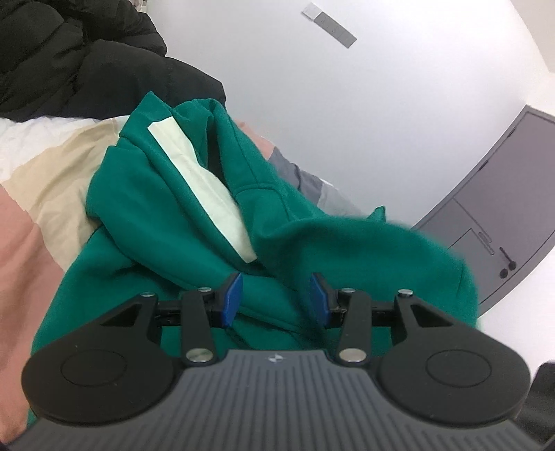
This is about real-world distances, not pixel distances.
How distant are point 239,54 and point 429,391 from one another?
5.382 feet

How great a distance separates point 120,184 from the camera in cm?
20.5

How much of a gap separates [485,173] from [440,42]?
38.78 inches

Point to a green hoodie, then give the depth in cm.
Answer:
[167,221], 23.1 cm

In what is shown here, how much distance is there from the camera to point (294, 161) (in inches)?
65.92

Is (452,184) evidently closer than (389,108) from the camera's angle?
No

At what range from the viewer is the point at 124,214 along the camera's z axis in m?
0.199

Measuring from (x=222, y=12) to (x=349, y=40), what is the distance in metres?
0.758

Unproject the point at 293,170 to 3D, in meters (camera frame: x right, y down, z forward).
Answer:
(0.040, -0.137, 0.645)

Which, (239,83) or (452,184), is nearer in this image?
(239,83)

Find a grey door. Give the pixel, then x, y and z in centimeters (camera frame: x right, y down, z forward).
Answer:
[499,215], at (139.9, -6.6, 122.8)

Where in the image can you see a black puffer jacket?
(68, 59)

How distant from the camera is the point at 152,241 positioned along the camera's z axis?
203 millimetres

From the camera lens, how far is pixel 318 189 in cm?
64.6

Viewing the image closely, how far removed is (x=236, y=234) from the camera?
26.8 centimetres

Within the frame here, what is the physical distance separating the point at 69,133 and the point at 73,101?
0.065 metres

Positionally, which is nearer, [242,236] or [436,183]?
[242,236]

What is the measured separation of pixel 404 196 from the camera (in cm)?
177.0

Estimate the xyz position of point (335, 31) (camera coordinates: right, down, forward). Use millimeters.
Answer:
(328, -1112, 1182)

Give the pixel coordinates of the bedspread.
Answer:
(31, 215)

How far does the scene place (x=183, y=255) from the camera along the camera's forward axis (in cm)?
21.4
